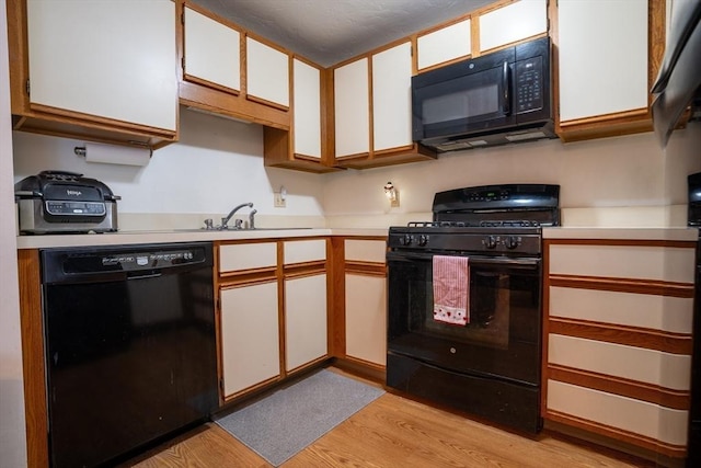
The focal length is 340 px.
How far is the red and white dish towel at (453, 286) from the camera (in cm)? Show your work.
Edge pixels: (451, 255), (451, 324)
Real size ≈ 33.4 cm
Apparent size = 324 - 255 = 69 px
Distance from the camera = focal length * real size / apparent size = 340 * 33.4 / 69 = 164.6 cm
